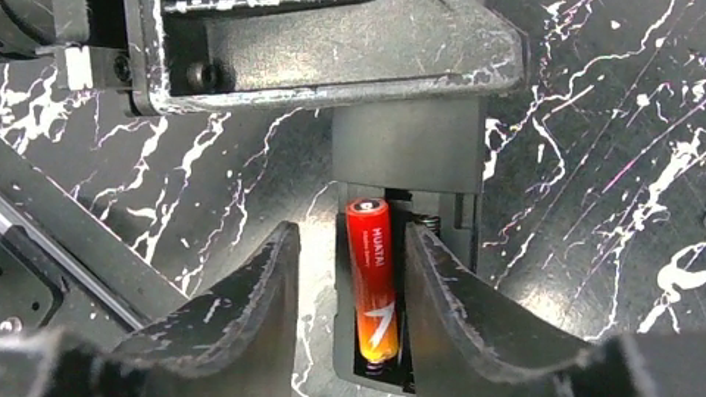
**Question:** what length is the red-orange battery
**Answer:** Approximately 4.3 centimetres

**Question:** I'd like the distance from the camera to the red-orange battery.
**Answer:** Approximately 13.6 centimetres

